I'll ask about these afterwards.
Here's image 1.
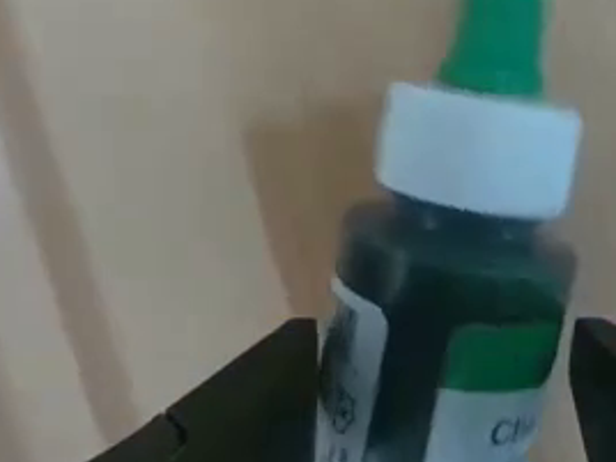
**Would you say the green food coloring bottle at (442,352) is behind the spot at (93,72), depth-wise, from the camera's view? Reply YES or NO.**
NO.

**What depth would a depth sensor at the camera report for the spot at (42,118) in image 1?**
13.6 centimetres.

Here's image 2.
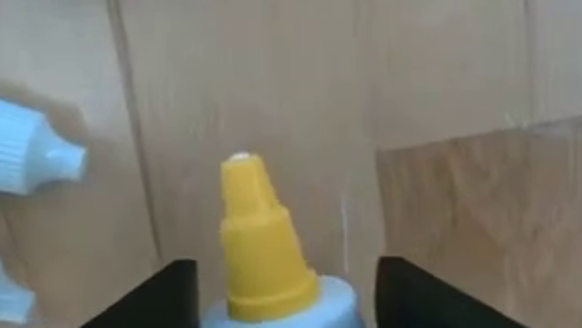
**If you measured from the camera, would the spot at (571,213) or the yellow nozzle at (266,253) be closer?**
The yellow nozzle at (266,253).

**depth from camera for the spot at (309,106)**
11.4 centimetres.

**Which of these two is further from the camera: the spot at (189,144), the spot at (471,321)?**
The spot at (189,144).

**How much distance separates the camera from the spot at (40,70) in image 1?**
13.3 centimetres.

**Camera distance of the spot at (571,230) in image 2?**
12.3 centimetres.

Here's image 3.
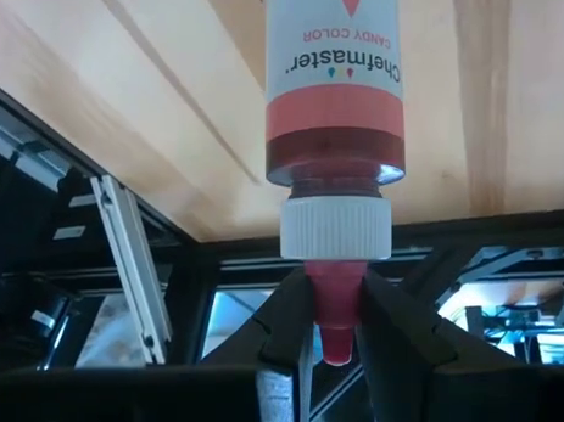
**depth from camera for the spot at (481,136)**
20.2 centimetres.

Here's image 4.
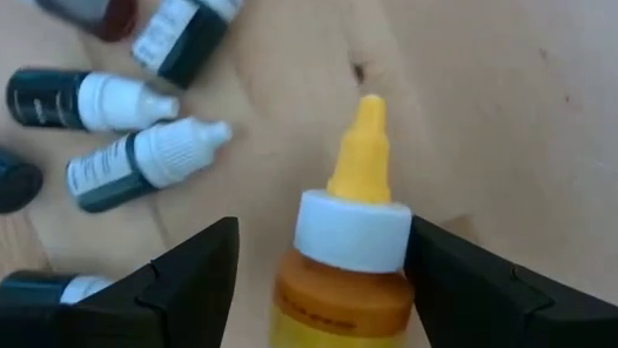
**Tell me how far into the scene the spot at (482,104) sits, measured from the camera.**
10.8 centimetres.

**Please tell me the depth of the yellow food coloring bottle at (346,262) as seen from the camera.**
8.5 centimetres.

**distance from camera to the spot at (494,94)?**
10.8 centimetres.

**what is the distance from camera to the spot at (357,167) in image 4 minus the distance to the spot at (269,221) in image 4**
-2.7 centimetres.

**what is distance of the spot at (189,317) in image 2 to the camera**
9.0 centimetres.

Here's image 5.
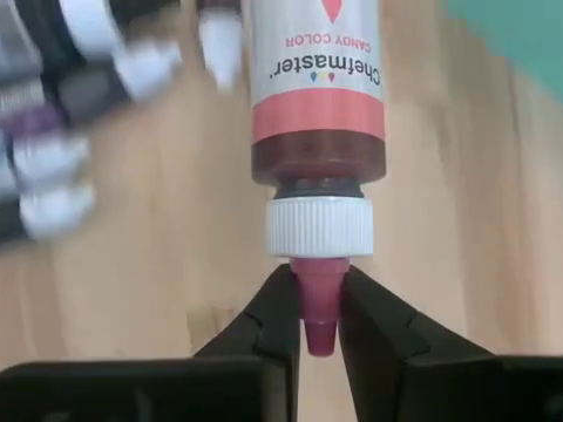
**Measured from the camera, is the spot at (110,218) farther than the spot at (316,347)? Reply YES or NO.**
YES.

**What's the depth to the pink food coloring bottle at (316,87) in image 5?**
8.8 centimetres.

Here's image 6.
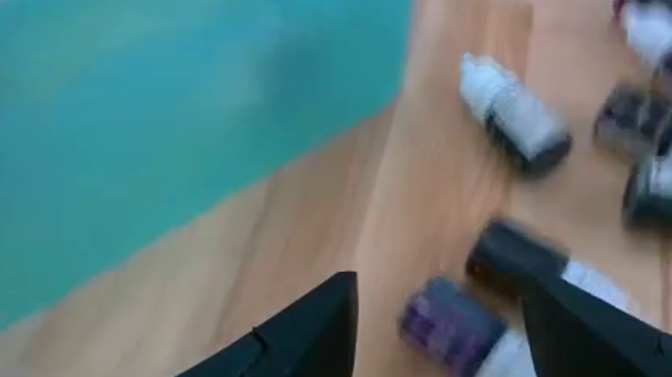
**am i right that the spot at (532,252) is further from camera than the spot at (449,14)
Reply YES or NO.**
NO.

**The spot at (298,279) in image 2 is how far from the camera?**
9.5 centimetres.

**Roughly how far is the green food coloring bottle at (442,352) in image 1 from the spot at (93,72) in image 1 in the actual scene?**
7.8 centimetres.

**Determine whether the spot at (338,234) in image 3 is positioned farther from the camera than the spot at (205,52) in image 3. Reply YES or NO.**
NO.

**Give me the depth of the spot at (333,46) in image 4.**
11.1 centimetres.

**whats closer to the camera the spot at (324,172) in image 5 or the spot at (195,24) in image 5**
The spot at (324,172) in image 5.

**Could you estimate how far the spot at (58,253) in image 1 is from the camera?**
14.1 centimetres.

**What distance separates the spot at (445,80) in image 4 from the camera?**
10.9 centimetres.

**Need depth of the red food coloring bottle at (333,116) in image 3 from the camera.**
8.6 centimetres.

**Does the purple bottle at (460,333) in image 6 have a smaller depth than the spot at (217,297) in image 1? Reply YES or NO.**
YES.

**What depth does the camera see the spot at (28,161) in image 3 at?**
185.4 centimetres.

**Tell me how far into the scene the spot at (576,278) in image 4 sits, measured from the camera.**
11.0 centimetres.

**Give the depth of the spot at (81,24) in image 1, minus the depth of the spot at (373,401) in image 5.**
5.6 centimetres.

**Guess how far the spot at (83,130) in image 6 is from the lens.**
13.0 centimetres.

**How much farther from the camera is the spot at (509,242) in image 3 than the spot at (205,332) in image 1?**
11.0 centimetres.

